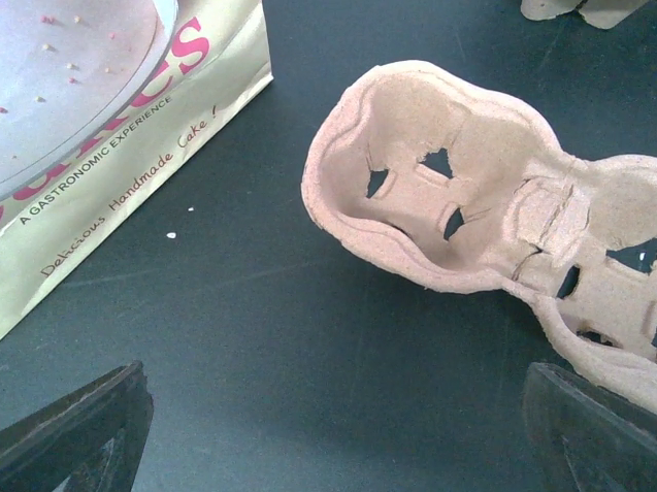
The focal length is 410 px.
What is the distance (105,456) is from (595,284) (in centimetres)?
21.5

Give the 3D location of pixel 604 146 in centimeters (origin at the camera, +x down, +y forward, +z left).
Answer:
(-5.7, 23.0, -15.8)

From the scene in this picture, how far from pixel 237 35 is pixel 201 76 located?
27mm

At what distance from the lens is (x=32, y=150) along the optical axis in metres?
0.139

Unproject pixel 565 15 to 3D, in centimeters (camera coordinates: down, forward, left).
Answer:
(-15.1, 26.3, -15.5)

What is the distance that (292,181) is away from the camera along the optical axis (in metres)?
0.225

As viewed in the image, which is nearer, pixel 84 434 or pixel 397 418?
pixel 84 434

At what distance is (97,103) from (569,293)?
22.5 cm

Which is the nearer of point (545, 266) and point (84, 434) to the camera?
point (84, 434)

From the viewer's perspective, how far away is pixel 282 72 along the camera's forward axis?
25.0cm

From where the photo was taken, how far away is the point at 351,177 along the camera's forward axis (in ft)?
0.657

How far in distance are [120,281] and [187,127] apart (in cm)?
8.7

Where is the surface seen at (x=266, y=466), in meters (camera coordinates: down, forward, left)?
(0.098, 0.177, 0.027)

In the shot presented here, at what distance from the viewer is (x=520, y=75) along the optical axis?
0.812 ft

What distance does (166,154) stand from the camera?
212 millimetres

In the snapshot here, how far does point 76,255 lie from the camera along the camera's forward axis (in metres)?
0.202

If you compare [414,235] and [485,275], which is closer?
[485,275]

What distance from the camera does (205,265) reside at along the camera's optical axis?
0.208 m

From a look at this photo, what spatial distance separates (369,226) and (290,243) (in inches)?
2.21

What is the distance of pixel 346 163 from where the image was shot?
191 millimetres

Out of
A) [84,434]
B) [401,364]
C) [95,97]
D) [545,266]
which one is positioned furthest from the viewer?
[401,364]

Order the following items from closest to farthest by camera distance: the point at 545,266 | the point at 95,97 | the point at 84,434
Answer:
the point at 84,434 < the point at 95,97 < the point at 545,266

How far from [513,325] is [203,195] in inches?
6.86
